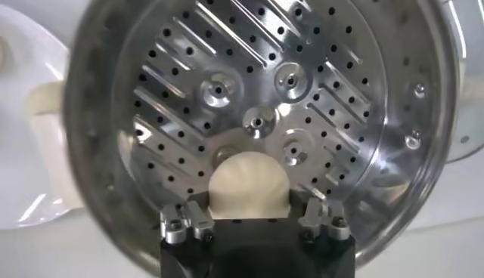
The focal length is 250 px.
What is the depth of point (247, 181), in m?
0.23
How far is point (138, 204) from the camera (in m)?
0.24
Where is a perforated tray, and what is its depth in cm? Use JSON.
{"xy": [333, 114], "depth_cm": 25.4}
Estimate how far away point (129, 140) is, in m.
0.24
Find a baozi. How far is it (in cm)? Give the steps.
Location: (249, 185)
Opposite edges: (209, 185), (290, 185)
Size in the image = 290 - 209 = 81 px
True size: about 7.4 cm
Distance = focal length * true size / size in the image = 250 * 7.4 / 81 = 22.8 cm
